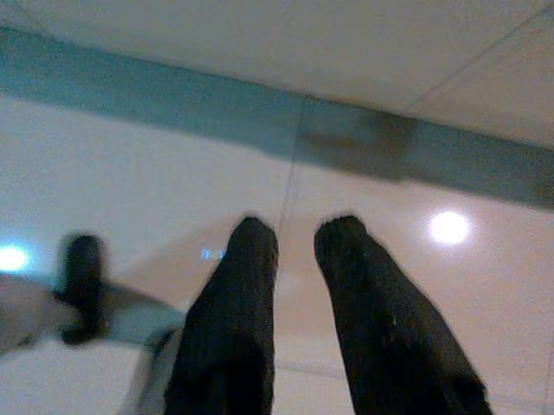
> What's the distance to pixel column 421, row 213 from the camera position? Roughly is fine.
63cm
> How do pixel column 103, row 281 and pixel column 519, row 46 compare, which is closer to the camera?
pixel column 519, row 46
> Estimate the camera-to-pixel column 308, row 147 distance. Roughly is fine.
62cm
